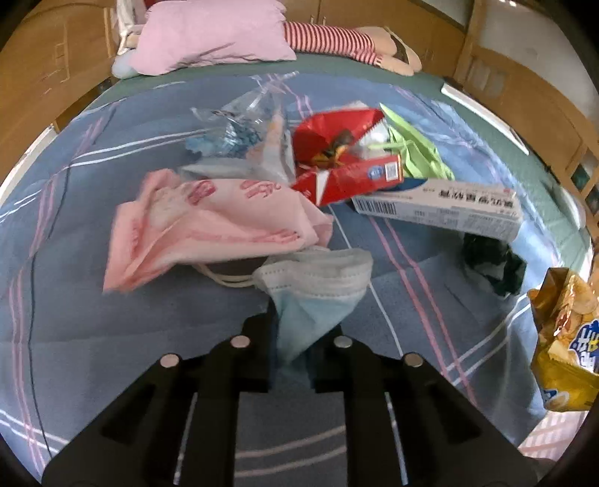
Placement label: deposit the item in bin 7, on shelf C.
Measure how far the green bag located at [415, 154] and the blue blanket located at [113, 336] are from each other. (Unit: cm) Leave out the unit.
27.9
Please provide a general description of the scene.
A dark gripper is positioned at a pale blue and white face mask, with an assortment of wrappers, bags and boxes lying beyond it on a blue cloth. A crumpled pink plastic bag, a white carton and a golden packet are among the items. A pink pillow and a striped soft item appear in the background, along with wooden furniture.
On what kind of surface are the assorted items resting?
The items are resting on a piece of fabric with a pattern of crossing lines.
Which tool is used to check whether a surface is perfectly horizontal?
A spirit level
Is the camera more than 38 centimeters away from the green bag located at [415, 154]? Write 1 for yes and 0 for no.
0
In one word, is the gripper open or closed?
Closed
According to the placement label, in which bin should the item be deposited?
The item should be deposited in bin 7.
